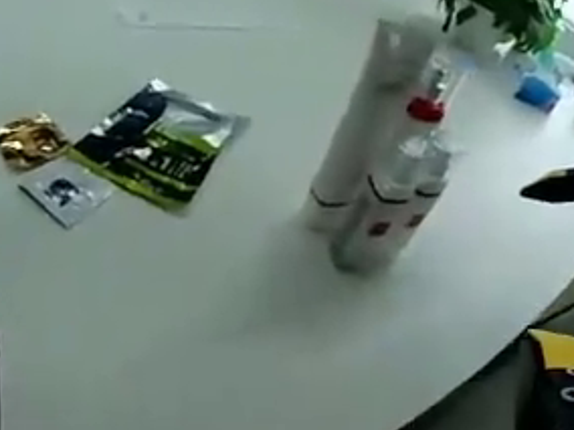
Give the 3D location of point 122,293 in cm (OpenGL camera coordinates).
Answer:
(-10.8, -5.5, -26.8)

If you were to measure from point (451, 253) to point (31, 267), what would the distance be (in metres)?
0.364

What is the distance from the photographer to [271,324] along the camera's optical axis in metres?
0.290

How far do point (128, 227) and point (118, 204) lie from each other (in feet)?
0.078

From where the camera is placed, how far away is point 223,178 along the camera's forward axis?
1.229ft

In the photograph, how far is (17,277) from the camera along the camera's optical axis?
24.4cm

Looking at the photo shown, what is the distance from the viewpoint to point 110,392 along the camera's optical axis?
0.723 ft

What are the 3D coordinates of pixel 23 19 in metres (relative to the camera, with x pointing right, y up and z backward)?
(-0.365, 0.259, -0.463)

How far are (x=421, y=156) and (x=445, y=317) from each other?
5.91 inches

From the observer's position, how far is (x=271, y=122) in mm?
463

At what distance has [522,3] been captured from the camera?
0.831 meters

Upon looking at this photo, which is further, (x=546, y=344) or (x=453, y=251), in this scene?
(x=453, y=251)

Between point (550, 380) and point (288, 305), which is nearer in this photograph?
point (550, 380)

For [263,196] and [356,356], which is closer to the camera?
[356,356]

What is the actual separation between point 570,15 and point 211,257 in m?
2.574

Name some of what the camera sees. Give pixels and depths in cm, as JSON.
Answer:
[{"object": "white worktop", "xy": [213, 330], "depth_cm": 27.2}, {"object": "green packet", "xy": [152, 144], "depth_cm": 37.1}, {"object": "bottles", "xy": [385, 168], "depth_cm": 28.8}]

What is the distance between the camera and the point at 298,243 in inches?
13.77

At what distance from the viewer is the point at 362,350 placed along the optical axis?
29.6cm
